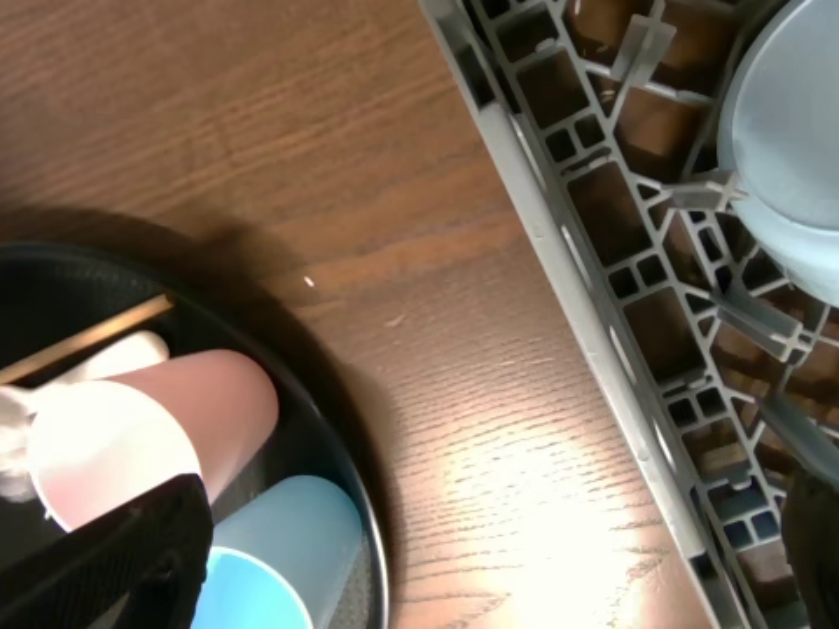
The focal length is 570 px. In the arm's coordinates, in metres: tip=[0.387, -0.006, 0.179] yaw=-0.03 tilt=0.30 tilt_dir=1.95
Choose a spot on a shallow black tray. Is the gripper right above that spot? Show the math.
Shallow black tray: pixel (28, 294)
Where the gripper would land: (543, 323)
Offset right in the picture ≈ -0.283 m
Offset up in the picture ≈ 0.010 m
Picture right, in the arm's axes = (cos(yaw), sin(yaw)) = (cos(-0.03), sin(-0.03)) = (1.000, -0.030)
Picture up, in the arm's axes = (-sin(yaw), cos(yaw)) = (0.030, 1.000)
Move = offset right * picture right + offset up * picture up = -0.283 * (1.000, -0.030) + 0.010 * (0.030, 1.000) = (-0.283, 0.018) m
New position = tip + move = (0.387, -0.006) + (-0.283, 0.018) = (0.104, 0.012) m
Length of the move = sqrt((-0.283)^2 + 0.018^2) = 0.284 m
Lined up (within 0.02 m)? 0.284 >= 0.02, so no
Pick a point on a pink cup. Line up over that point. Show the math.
Pink cup: pixel (159, 421)
Where the gripper would land: (543, 323)
Offset right in the picture ≈ -0.150 m
Offset up in the picture ≈ -0.030 m
Picture right, in the arm's axes = (cos(yaw), sin(yaw)) = (cos(-0.03), sin(-0.03)) = (1.000, -0.030)
Picture up, in the arm's axes = (-sin(yaw), cos(yaw)) = (0.030, 1.000)
Move = offset right * picture right + offset up * picture up = -0.150 * (1.000, -0.030) + (-0.030) * (0.030, 1.000) = (-0.151, -0.025) m
New position = tip + move = (0.387, -0.006) + (-0.151, -0.025) = (0.236, -0.031) m
Length of the move = sqrt((-0.151)^2 + (-0.025)^2) = 0.153 m
Lined up already (within 0.02 m)? 0.153 >= 0.02, so no
